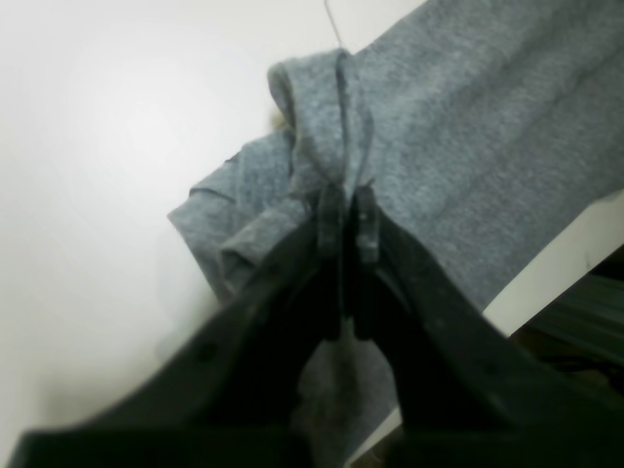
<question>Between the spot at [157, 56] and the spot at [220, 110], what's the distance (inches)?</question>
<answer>They're about 1.2 inches apart.</answer>
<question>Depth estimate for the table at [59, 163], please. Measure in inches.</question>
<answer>Looks like 5.8 inches.</answer>
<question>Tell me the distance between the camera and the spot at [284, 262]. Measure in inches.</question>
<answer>Roughly 3.4 inches from the viewpoint.</answer>
